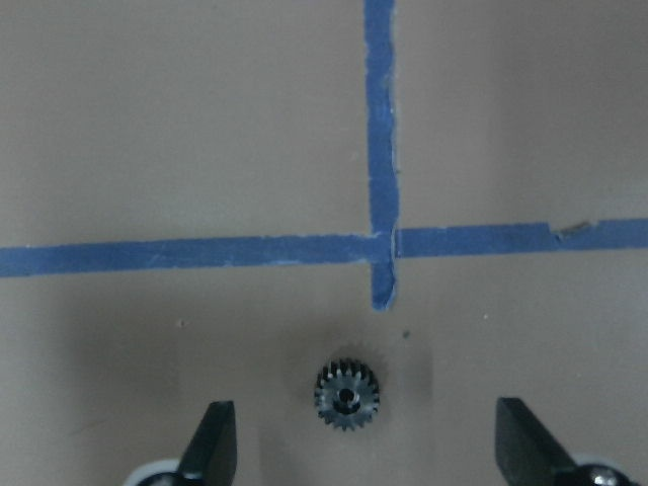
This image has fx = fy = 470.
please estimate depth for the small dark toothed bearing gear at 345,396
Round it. 16 cm
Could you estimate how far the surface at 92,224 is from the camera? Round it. 16 cm
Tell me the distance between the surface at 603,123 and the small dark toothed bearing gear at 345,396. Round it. 12 cm
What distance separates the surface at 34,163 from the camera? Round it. 16 cm
